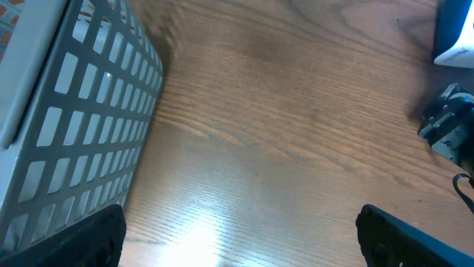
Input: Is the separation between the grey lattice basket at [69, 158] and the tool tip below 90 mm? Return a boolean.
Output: False
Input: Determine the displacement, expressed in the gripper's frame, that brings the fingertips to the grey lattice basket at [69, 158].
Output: Left 132 mm, down 28 mm, forward 89 mm
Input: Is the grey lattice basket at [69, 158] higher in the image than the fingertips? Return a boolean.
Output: True
